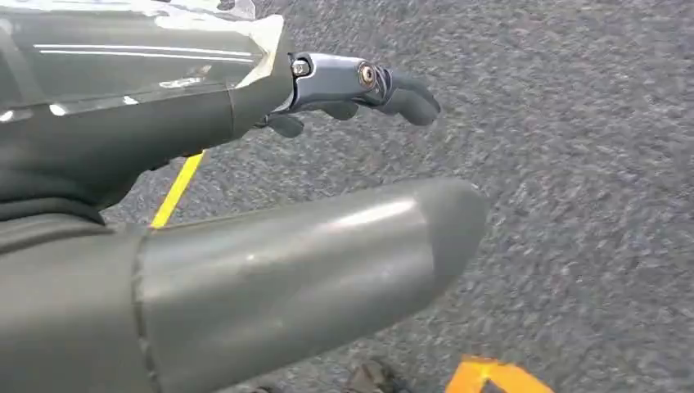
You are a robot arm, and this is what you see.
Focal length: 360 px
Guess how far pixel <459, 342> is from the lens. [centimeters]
42.9cm

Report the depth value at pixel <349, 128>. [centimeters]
55.4cm

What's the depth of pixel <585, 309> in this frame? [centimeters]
38.7cm

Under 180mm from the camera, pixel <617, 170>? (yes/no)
no

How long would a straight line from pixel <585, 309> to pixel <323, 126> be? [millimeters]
425mm

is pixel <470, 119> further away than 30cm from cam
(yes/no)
yes

